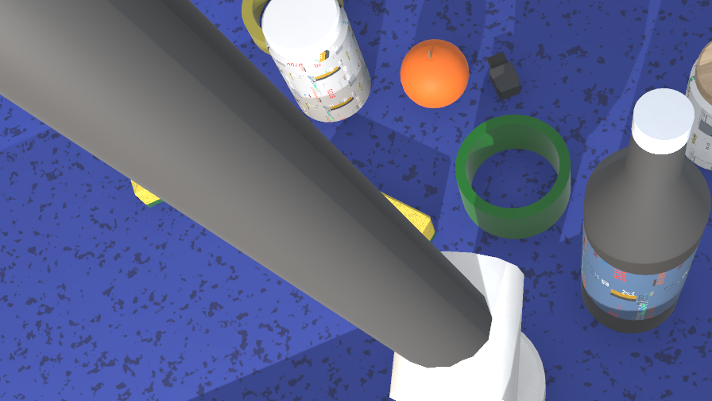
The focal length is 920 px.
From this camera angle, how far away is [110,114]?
27.4cm

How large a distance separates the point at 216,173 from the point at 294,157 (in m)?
0.037

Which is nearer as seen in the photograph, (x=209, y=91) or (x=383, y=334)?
(x=209, y=91)

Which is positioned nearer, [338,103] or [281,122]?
[281,122]

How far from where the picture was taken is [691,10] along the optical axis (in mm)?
829

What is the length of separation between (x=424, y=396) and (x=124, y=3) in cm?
36.8

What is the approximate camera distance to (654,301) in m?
0.655

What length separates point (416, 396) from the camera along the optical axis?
566 mm

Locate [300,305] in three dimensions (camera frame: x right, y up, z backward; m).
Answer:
(-0.048, -0.091, -0.799)

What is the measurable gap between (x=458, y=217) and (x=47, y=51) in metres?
0.581

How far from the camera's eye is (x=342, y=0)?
35.61 inches

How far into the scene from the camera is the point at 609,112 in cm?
80.8

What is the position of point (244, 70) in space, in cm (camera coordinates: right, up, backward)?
(-3.8, 4.4, -31.4)

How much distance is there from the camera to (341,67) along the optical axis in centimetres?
78.6

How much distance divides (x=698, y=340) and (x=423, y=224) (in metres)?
0.232

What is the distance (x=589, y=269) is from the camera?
2.153 ft

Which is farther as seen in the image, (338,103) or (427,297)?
(338,103)
